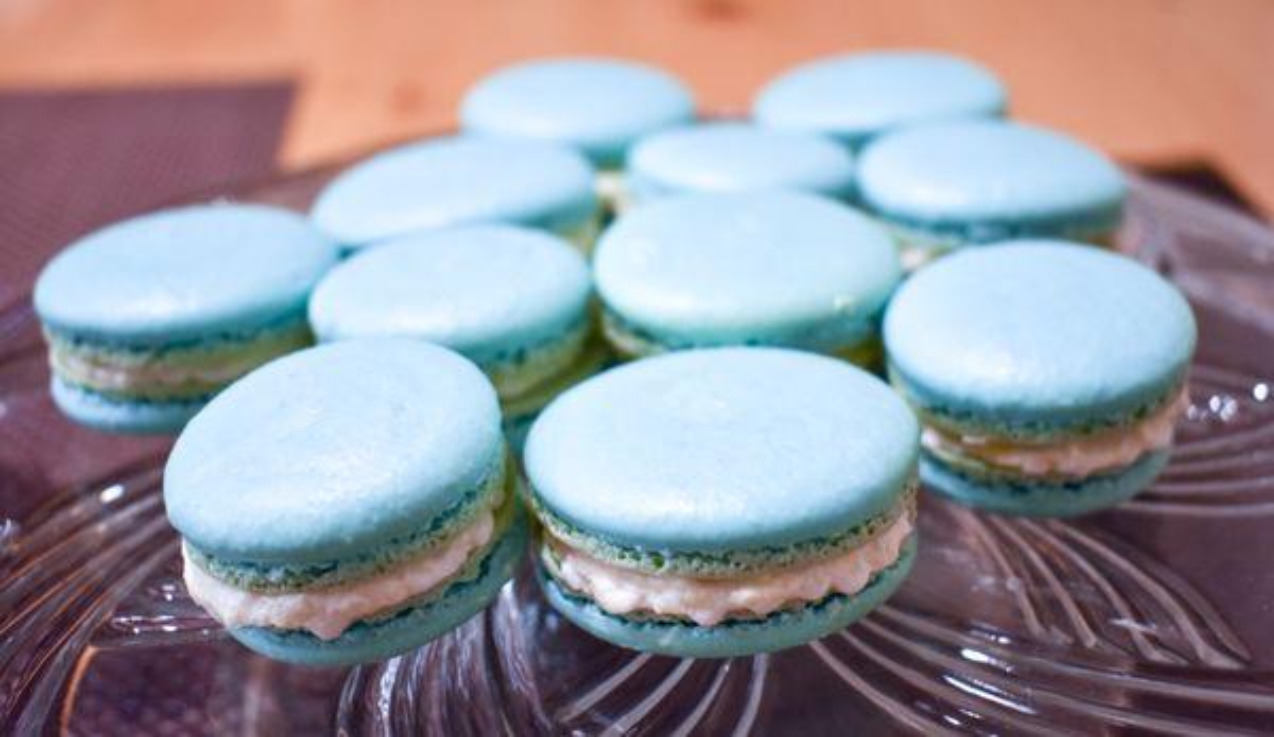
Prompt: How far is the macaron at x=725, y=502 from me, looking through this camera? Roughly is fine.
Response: The camera is 22 centimetres from the macaron at x=725, y=502.

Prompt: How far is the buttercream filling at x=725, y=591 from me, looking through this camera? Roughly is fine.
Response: The camera is 22 centimetres from the buttercream filling at x=725, y=591.

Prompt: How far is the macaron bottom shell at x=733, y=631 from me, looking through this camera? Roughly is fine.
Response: The camera is 23 centimetres from the macaron bottom shell at x=733, y=631.

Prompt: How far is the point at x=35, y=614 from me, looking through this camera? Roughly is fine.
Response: The camera is 24 centimetres from the point at x=35, y=614.

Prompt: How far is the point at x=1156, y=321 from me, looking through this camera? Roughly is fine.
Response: The camera is 25 centimetres from the point at x=1156, y=321.

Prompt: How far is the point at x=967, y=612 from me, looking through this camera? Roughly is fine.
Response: The camera is 24 centimetres from the point at x=967, y=612.

